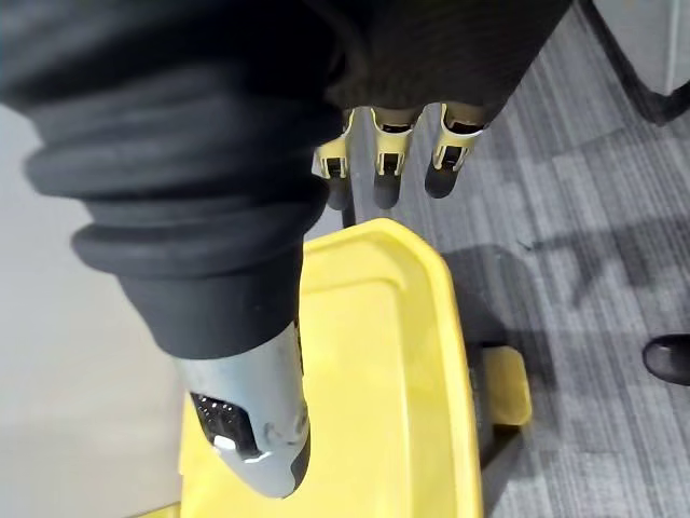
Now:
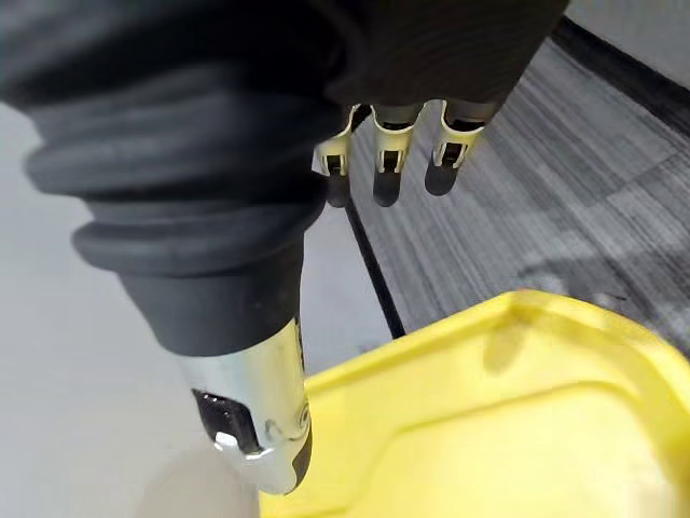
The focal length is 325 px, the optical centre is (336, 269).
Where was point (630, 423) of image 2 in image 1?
[389, 303]
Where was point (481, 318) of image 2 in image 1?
[346, 234]
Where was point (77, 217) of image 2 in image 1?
hidden
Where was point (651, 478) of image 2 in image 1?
[387, 331]
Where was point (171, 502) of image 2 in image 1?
hidden
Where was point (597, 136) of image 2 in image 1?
[568, 95]
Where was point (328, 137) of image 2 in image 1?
on the gripper
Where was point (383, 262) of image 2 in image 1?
[357, 181]
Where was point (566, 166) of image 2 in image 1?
[532, 120]
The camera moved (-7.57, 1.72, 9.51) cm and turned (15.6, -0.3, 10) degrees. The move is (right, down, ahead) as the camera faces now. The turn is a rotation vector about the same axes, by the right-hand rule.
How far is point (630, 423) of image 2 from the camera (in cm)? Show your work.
Same point in image 1: (389, 303)
Lens distortion: small
With the camera's turn undone = (389, 303) rotated by (-15.6, 0.3, -10) degrees = (408, 386)
Shift in x = 408 − 630 = -222 px
Pixels from centre = 408 − 336 = 72 px
Depth = (focal length × move right − pixels from centre × move ahead) ÷ shift = (325 × (-7.57) − 72 × 9.51) ÷ (-222) = (-2460.25 − 684.72) ÷ (-222) = -3144.97 ÷ (-222) = 14.2 cm
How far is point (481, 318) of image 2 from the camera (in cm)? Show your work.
Same point in image 1: (346, 234)
Lens distortion: small
With the camera's turn undone = (346, 234) rotated by (-15.6, 0.3, -10) degrees = (349, 321)
Shift in x = 349 − 481 = -132 px
Pixels from centre = 349 − 336 = 13 px
Depth = (focal length × move right − pixels from centre × move ahead) ÷ shift = (325 × (-7.57) − 13 × 9.51) ÷ (-132) = (-2460.25 − 123.63) ÷ (-132) = -2583.88 ÷ (-132) = 19.6 cm
